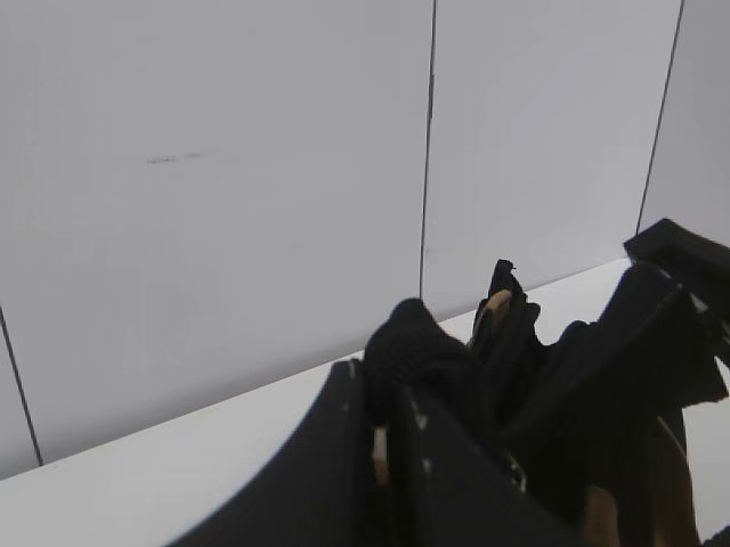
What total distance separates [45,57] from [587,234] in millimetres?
653

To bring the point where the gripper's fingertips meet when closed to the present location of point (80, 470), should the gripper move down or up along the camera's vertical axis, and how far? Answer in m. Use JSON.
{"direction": "down", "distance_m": 0.129}

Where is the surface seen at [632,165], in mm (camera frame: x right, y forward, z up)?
(358, 765, 125)

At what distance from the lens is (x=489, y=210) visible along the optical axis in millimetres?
639

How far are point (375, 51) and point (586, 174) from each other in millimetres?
360

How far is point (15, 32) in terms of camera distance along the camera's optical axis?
0.35 metres

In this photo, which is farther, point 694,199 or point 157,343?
point 694,199

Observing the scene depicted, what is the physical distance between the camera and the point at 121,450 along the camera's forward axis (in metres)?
0.45

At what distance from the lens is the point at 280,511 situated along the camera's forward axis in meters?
0.07

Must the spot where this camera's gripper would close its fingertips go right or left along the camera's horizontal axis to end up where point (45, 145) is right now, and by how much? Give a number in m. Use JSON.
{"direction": "left", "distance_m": 0.216}

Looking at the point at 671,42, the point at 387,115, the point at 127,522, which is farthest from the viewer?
the point at 671,42

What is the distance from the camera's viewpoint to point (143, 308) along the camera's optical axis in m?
0.45

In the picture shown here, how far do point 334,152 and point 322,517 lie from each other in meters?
0.45

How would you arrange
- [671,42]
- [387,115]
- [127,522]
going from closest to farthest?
1. [127,522]
2. [387,115]
3. [671,42]

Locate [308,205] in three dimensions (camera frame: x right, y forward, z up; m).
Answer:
(-0.054, 0.506, 0.047)

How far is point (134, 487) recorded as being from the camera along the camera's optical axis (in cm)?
41.0

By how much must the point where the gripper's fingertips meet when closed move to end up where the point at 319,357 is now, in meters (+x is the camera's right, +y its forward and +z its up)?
(-0.053, 0.461, -0.071)

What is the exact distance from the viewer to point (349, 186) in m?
0.52

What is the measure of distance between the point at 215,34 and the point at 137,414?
0.32 m

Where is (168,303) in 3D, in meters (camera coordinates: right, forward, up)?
(-0.165, 0.463, -0.038)

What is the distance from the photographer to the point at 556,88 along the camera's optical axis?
627 mm

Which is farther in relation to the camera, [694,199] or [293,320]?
[694,199]

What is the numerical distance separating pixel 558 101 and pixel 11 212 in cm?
54.1

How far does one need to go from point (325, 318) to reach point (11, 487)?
0.29 m

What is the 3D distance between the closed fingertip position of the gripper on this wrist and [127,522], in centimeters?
34.4

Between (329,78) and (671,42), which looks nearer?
(329,78)

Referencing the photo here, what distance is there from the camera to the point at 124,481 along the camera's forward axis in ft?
1.36
